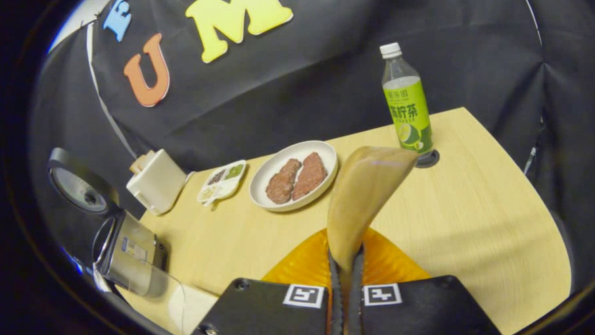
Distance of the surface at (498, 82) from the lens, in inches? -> 13.3 inches
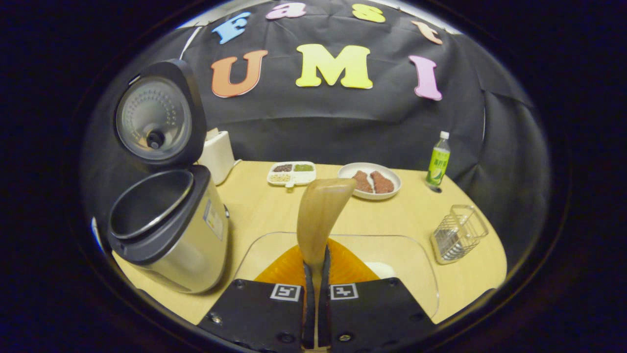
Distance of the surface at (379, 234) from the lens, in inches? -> 11.5 inches
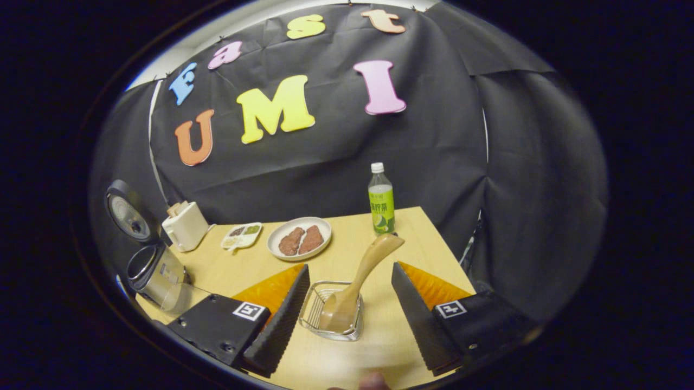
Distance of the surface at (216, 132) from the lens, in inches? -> 23.2 inches
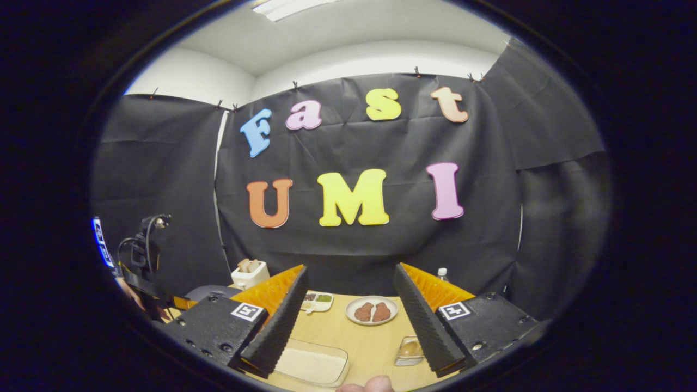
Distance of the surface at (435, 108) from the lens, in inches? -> 30.5 inches
